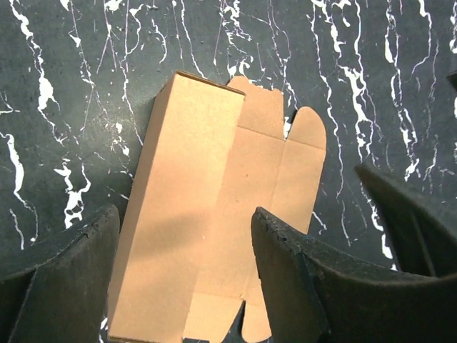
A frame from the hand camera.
**From the tips of the fingers, how far is it to the bare cardboard @ (198,105)?
A) 14 cm
B) 5 cm
C) 8 cm**
C

